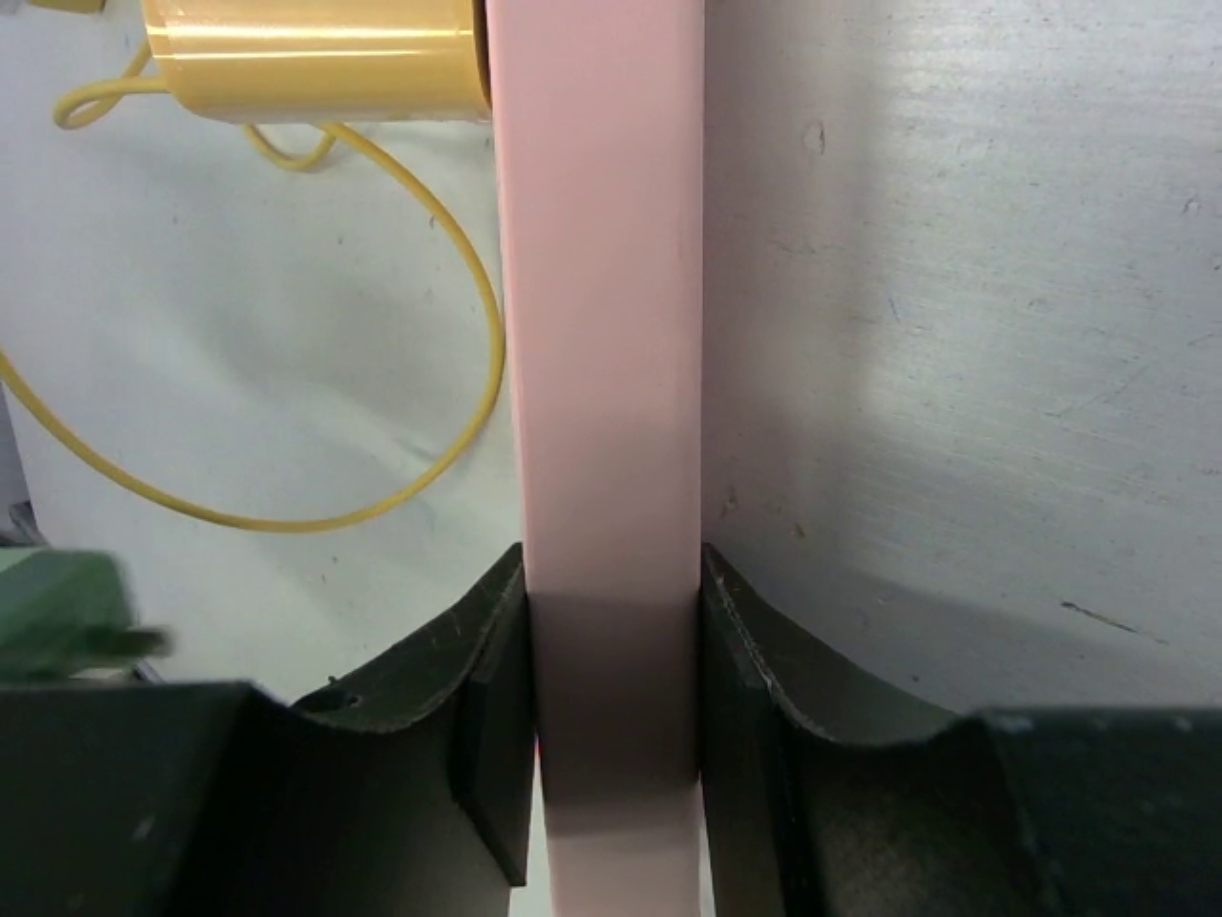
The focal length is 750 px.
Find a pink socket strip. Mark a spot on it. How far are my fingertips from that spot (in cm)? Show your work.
Where the fingertips would meet: at (619, 561), depth ≈ 14.9 cm
Pink socket strip: at (596, 77), depth ≈ 8.9 cm
Ahead = object depth - fingertip depth = 8.9 - 14.9 = -6.0 cm
Right of the fingertips ≈ -0.2 cm
Down from the fingertips ≈ -6.5 cm
Straight-line distance = sqrt(ahead^2 + right^2 + down^2) = sqrt((-6.0)^2 + (-0.2)^2 + (-6.5)^2) = 8.8 cm
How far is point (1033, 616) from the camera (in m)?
0.109
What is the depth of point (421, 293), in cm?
18.2
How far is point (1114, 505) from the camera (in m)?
0.098
